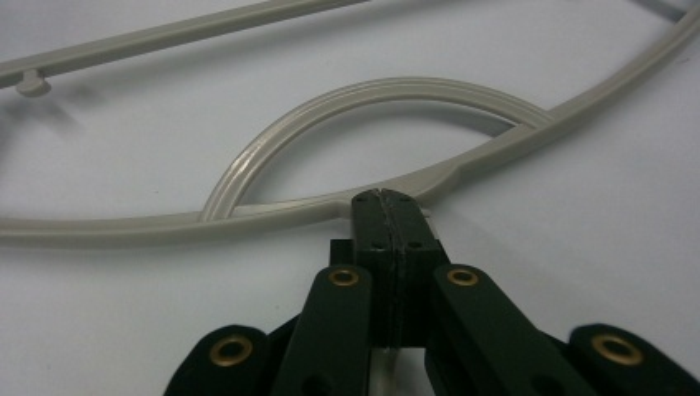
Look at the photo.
> i need the depth for point (506, 167)
Answer in cm.
12.1 cm
> Is point (547, 207) nearer than 6 cm to the camera or not?
no
> Of point (273, 358) and point (548, 276), which one is farther from the camera?
point (548, 276)
> Estimate, in the real 3D scene, the distance from point (547, 207) to point (548, 276). Answer in cm.
2.5 cm
